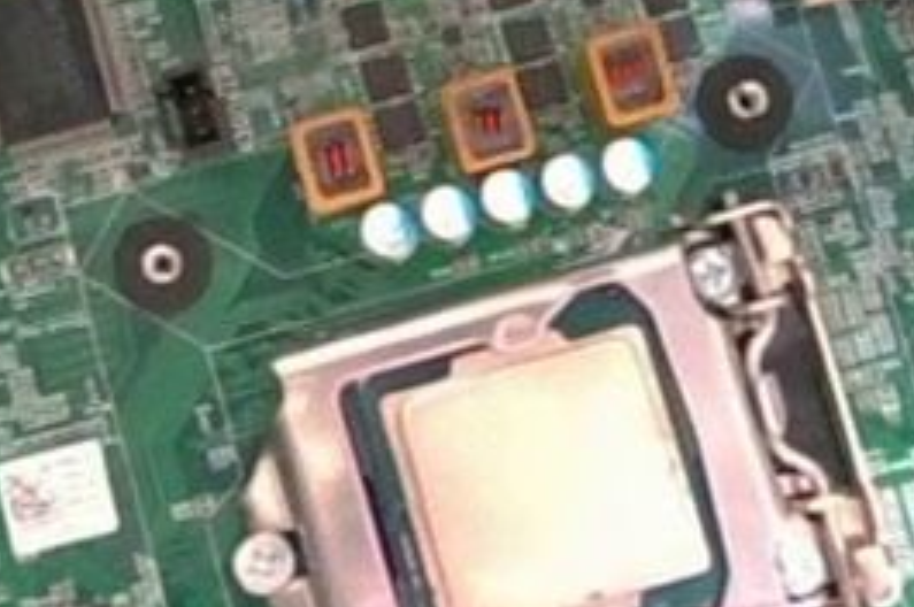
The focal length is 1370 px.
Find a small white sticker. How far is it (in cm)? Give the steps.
Location: (60, 501)
Edge pixels: (6, 512), (109, 486)
Span in pixels = √((109 - 6)² + (512 - 486)²) = 106 px
True span ≈ 1.3 cm
Depth = focal length × true span / span in pixels = 1370 × 1.3 / 106 = 16.8 cm
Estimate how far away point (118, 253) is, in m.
0.168
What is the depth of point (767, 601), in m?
0.161
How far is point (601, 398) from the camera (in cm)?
16.1
